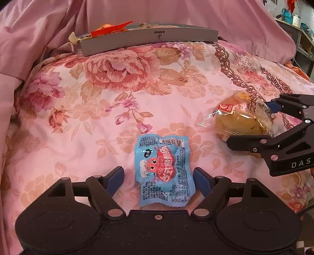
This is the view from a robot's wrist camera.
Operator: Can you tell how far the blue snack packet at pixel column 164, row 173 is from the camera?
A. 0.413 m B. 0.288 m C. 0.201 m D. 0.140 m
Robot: D
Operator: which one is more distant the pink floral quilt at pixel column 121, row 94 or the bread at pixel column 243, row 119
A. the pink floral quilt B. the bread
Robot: A
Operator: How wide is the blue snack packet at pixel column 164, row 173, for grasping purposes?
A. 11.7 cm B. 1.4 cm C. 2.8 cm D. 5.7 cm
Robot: D
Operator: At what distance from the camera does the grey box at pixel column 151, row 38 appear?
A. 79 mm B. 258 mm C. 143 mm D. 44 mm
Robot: B
